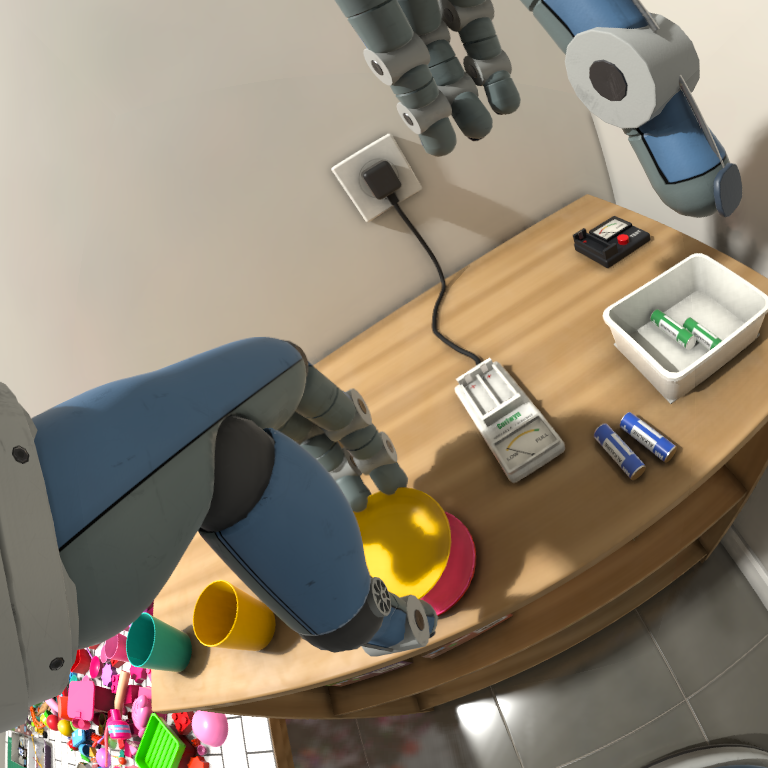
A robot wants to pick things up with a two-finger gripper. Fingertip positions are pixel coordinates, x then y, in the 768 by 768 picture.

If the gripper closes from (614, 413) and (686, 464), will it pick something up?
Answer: Yes

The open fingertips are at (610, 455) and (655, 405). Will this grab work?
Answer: No

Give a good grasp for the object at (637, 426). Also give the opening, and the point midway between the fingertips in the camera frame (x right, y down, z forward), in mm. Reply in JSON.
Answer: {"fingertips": [[617, 418], [679, 462]], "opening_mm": 64, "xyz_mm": [199, 42, 251]}

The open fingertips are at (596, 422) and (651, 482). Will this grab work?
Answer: Yes

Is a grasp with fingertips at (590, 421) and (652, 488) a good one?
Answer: Yes

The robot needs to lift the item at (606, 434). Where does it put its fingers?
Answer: [[598, 418], [641, 495]]

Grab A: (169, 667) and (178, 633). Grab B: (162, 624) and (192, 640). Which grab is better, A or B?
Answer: B

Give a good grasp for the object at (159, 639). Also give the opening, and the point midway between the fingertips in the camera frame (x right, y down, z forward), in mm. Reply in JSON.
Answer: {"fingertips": [[167, 680], [179, 620]], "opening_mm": 73, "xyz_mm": [-224, 283, 313]}

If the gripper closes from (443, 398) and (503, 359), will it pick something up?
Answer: No

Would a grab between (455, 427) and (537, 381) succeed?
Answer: Yes

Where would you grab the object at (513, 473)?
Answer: [[469, 439], [540, 394]]

